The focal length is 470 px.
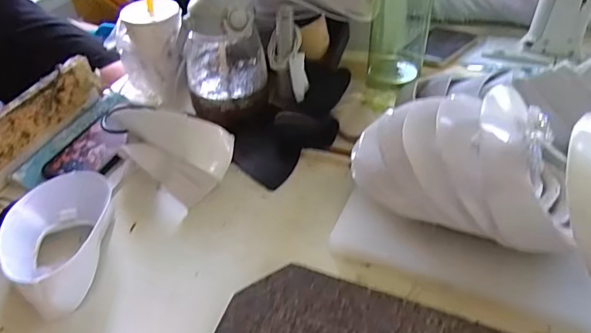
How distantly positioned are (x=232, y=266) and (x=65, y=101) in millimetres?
356

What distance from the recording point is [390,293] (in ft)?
1.45

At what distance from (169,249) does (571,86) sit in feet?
1.53

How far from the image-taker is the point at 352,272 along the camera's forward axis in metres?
0.48

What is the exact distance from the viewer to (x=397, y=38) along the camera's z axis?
0.72 meters

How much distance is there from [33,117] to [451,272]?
0.54 meters

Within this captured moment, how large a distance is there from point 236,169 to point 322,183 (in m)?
0.11

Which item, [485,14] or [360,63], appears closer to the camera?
[360,63]

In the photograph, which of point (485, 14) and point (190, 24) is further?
point (485, 14)

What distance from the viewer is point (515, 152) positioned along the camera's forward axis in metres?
0.40

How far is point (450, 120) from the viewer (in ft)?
1.41

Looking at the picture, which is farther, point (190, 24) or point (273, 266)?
point (190, 24)

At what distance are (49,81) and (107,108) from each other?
0.317 ft

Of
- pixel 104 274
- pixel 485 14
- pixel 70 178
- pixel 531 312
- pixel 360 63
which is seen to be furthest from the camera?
pixel 485 14

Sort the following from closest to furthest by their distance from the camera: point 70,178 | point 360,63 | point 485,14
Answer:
point 70,178, point 360,63, point 485,14

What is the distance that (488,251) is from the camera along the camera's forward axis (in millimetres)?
454

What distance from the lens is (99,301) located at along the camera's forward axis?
0.46 metres

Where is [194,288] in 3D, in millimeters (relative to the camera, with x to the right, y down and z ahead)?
(-100, 120, 461)

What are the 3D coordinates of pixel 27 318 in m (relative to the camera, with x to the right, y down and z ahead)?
(-0.262, 0.148, 0.444)

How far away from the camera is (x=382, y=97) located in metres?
0.68

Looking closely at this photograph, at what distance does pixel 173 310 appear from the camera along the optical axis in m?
0.44

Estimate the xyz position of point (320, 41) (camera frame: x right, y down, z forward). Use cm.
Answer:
(3.5, -18.0, 67.4)

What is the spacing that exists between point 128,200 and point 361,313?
30.1cm
